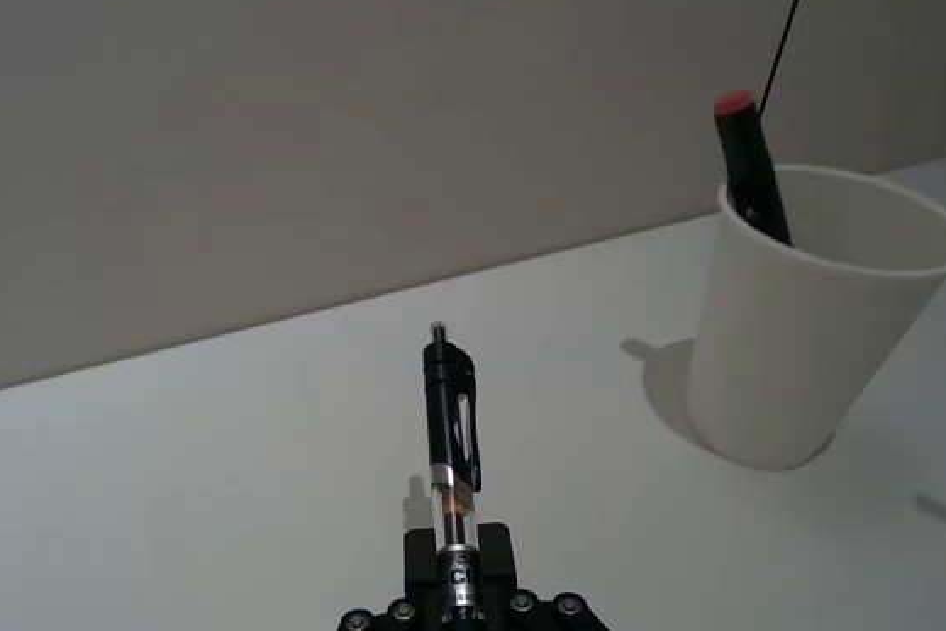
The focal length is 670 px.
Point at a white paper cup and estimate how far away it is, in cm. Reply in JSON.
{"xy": [804, 321], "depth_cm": 24.6}
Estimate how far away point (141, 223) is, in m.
0.315
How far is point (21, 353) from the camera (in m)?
0.321
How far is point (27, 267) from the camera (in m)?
0.302
